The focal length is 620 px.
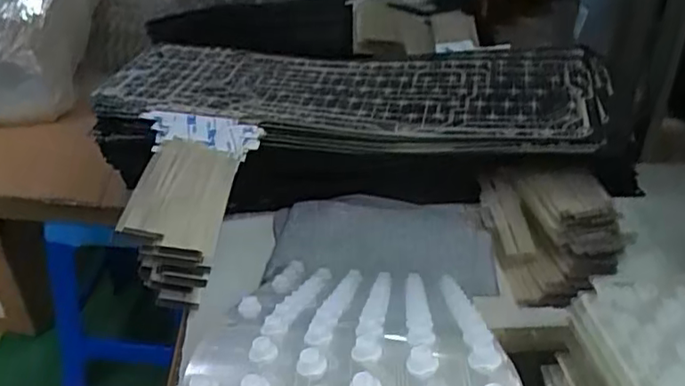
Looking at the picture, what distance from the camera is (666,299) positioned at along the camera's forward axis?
304 millimetres

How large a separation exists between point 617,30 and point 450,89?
0.23m

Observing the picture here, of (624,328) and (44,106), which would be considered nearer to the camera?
(624,328)

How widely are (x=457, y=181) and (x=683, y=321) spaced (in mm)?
204

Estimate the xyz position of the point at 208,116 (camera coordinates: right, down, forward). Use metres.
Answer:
(-0.097, -0.055, 0.447)

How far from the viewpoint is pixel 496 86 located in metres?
0.48

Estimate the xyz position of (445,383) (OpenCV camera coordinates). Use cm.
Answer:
(3.3, 6.2, 19.9)

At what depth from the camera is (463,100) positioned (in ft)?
1.55

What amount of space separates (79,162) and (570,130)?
24.26 inches

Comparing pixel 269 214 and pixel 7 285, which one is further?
pixel 7 285

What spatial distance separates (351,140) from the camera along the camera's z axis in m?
0.44

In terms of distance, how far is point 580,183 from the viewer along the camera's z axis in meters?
0.44

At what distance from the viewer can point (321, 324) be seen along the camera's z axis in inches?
9.48

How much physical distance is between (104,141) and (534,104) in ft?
1.03

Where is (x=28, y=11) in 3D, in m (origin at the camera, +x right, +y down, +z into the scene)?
(-0.425, -0.247, 0.836)

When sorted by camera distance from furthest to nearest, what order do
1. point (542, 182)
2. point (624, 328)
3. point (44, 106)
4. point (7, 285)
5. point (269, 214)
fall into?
point (7, 285) → point (44, 106) → point (269, 214) → point (542, 182) → point (624, 328)

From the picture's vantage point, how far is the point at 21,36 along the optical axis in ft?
2.67

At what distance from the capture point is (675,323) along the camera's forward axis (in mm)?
290

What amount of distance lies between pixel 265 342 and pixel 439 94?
1.021 ft

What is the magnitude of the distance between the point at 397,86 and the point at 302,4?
27.6 cm

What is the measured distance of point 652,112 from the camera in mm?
566

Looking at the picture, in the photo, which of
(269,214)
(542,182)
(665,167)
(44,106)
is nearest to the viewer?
(542,182)

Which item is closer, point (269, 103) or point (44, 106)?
point (269, 103)
